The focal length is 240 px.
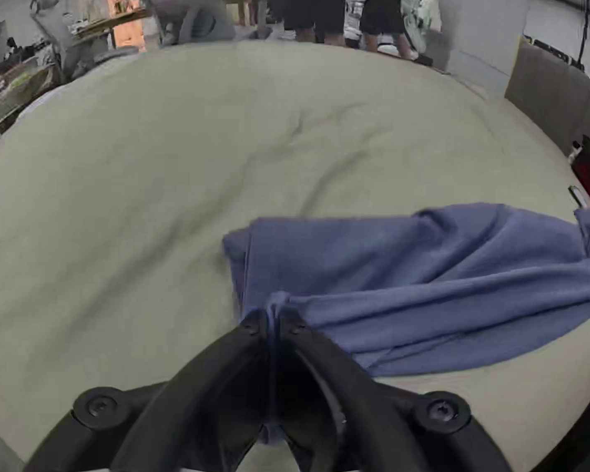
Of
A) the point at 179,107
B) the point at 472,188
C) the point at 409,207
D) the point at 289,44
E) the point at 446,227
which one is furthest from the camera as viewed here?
the point at 289,44

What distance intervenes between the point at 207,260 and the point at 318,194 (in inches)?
4.05

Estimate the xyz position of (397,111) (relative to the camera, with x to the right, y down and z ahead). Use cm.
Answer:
(17.5, -20.1, 33.4)

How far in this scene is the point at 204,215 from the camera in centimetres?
17.3

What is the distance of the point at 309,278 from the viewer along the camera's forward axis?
13.8cm

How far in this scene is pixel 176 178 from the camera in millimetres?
194

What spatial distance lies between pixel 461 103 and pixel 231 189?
0.637m

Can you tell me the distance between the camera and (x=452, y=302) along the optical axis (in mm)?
139

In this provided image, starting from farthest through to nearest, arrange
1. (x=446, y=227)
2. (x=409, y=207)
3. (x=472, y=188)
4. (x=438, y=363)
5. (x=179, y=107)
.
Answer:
(x=179, y=107), (x=472, y=188), (x=409, y=207), (x=446, y=227), (x=438, y=363)

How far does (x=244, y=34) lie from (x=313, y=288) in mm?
1211

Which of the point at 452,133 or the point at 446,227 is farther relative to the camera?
the point at 452,133

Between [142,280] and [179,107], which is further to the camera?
[179,107]

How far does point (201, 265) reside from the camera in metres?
0.150

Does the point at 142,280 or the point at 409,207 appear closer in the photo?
the point at 142,280

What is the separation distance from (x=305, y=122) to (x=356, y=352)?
0.831 ft

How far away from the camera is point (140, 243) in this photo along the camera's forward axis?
0.151m

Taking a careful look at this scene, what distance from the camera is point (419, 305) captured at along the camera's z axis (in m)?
0.138

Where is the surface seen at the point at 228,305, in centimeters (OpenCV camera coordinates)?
(-3.9, 4.3, 13.6)

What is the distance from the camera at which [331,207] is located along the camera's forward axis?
187 mm

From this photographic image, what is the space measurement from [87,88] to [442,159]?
0.854 meters

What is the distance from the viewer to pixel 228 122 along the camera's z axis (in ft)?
0.848

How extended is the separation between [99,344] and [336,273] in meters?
0.161

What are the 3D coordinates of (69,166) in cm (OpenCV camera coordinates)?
(-28.5, -8.1, 19.7)
